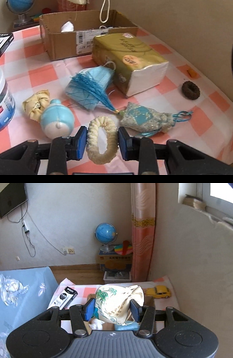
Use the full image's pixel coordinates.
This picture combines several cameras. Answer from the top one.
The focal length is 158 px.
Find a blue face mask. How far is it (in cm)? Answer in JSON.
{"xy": [98, 77], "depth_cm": 26.1}
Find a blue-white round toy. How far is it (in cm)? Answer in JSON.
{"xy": [57, 119], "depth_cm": 18.2}
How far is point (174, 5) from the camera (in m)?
0.391
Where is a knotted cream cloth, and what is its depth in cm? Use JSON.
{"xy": [37, 104], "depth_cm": 22.3}
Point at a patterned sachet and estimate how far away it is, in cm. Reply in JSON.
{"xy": [144, 117], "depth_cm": 22.7}
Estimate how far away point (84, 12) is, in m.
0.409
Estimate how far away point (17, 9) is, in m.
0.840
